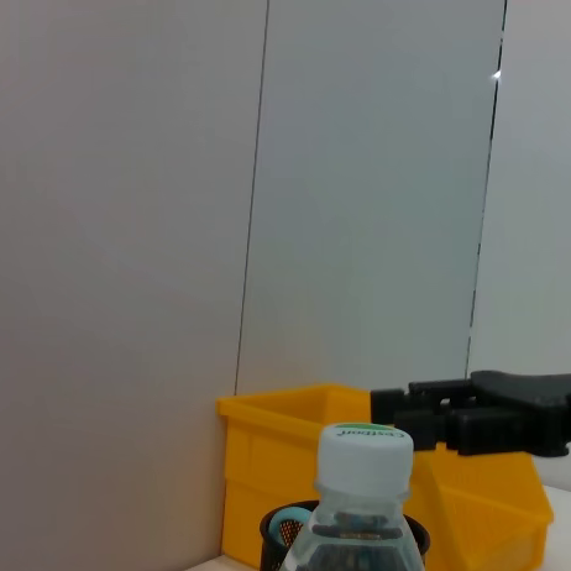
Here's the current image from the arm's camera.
Question: The gripper's maximum opening is 20 mm. Is the bottle cap located at (363,457) narrow enough to go between the fingers?
Answer: No

Question: Compared with the yellow bin located at (481,506), is the bottle cap located at (363,457) further right or left in the photo?
Answer: Left

Question: In terms of the image's left and right, which way does the yellow bin located at (481,506) go to reach the pen holder located at (278,538)?
Answer: Left

Question: Measured from the camera, is the pen holder located at (278,538) farther or closer than the yellow bin located at (481,506)?
Answer: Closer

